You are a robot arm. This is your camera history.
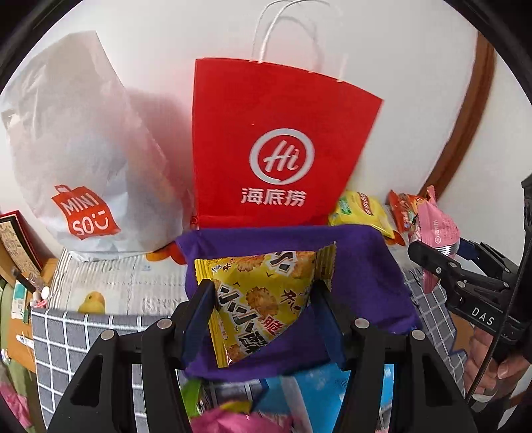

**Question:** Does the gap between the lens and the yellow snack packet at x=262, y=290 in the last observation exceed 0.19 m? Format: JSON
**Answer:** {"answer": false}

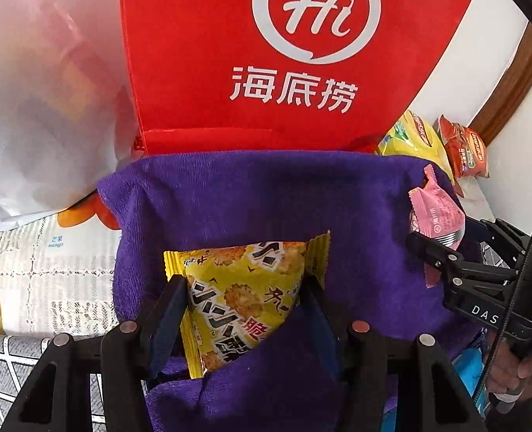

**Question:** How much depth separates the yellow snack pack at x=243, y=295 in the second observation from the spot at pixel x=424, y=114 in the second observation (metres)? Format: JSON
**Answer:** {"answer_m": 0.253}

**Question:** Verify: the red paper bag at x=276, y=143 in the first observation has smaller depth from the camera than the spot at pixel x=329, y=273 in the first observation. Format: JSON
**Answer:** {"answer": false}

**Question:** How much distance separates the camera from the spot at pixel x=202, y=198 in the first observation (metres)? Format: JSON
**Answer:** {"answer_m": 0.277}

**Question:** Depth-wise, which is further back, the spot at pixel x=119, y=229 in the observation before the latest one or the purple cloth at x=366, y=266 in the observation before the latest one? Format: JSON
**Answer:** {"answer": "purple cloth at x=366, y=266 in the observation before the latest one"}

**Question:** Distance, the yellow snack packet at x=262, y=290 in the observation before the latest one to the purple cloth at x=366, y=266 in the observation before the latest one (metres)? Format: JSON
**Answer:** {"answer_m": 0.312}

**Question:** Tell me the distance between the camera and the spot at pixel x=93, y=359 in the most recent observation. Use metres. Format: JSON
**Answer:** {"answer_m": 0.051}

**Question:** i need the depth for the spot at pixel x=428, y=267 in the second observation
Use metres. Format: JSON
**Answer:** {"answer_m": 0.162}

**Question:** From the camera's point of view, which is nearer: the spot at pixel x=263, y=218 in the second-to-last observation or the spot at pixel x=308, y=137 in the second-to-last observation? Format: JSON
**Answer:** {"answer": "spot at pixel x=308, y=137 in the second-to-last observation"}

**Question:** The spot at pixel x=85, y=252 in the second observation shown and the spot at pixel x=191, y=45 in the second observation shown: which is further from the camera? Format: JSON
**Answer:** {"answer": "spot at pixel x=85, y=252 in the second observation shown"}

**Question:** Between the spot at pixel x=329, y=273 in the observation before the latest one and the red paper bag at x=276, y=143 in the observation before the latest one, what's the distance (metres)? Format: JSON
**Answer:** {"answer_m": 0.187}

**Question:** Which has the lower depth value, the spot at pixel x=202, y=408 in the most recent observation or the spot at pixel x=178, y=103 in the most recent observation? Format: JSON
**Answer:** {"answer": "spot at pixel x=202, y=408 in the most recent observation"}

